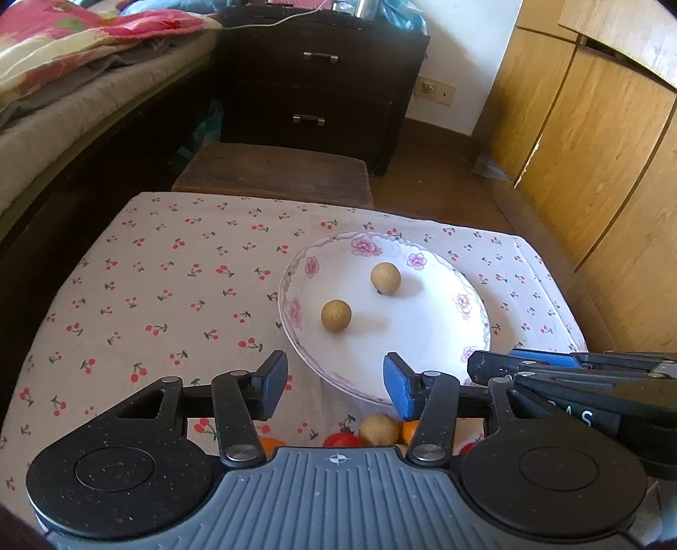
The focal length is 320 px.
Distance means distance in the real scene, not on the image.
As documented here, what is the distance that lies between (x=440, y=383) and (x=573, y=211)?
0.909 metres

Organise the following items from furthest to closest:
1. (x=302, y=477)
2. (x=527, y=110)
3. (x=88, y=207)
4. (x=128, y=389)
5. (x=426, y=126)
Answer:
(x=426, y=126)
(x=527, y=110)
(x=88, y=207)
(x=128, y=389)
(x=302, y=477)

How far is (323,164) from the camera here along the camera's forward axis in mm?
474

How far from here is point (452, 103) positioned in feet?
3.758

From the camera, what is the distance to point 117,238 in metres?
0.288

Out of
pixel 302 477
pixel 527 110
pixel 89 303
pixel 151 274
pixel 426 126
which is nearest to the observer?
pixel 302 477

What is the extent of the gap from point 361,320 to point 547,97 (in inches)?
41.34

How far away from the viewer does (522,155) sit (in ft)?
3.007

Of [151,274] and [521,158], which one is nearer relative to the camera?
[151,274]

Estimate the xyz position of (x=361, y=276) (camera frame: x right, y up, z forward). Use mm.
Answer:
(23, 10, 309)

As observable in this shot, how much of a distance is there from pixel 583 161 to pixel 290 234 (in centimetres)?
84.9

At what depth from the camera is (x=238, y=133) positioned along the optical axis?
84.0cm

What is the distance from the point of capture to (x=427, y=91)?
43.60 inches

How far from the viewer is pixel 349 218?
1.252 feet

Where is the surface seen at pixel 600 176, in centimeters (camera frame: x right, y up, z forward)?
(69.7, 29.3, 58.5)

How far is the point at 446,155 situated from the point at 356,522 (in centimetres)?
148.0

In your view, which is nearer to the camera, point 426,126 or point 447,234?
point 447,234

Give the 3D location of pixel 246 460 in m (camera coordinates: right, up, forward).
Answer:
(-0.019, -0.037, 0.058)

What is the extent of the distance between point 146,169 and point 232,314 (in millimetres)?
386

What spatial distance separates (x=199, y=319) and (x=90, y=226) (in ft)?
0.779

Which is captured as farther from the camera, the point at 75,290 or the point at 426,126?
the point at 426,126

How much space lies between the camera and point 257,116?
81.0cm

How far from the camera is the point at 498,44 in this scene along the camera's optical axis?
2.933 ft
